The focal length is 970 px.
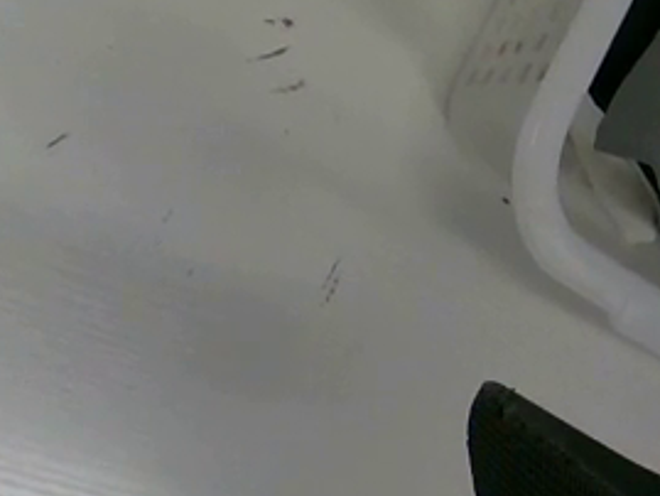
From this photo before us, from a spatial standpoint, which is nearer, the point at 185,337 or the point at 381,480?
the point at 185,337

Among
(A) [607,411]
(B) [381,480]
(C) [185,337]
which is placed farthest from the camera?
(A) [607,411]

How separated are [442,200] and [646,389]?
154mm

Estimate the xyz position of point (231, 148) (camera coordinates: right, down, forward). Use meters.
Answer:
(-0.035, -0.035, 0.339)

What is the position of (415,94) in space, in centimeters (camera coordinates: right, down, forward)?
(3.1, -5.7, 36.8)

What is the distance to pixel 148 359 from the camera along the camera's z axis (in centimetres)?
34.3

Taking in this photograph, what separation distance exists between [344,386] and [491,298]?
7.4 centimetres

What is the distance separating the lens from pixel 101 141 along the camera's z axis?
0.317 meters

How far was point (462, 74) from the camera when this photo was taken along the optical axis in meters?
0.363

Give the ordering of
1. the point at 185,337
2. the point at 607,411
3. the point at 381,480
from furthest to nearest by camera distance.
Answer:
1. the point at 607,411
2. the point at 381,480
3. the point at 185,337

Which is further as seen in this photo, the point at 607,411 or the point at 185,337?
the point at 607,411

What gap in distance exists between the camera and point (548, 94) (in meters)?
0.267

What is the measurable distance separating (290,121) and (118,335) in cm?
9.8

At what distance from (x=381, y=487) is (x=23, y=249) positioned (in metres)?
0.184

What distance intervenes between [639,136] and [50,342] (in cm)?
20.0

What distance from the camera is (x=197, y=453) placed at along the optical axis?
0.362 metres

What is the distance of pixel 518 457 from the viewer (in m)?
0.125

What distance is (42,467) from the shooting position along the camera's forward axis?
0.334 metres

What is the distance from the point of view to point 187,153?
13.06 inches

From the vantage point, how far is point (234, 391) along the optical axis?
363 millimetres

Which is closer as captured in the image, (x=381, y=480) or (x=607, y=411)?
(x=381, y=480)

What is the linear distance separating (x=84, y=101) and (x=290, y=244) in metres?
0.094

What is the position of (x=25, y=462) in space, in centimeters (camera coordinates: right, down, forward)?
(-10.8, 7.6, 33.1)
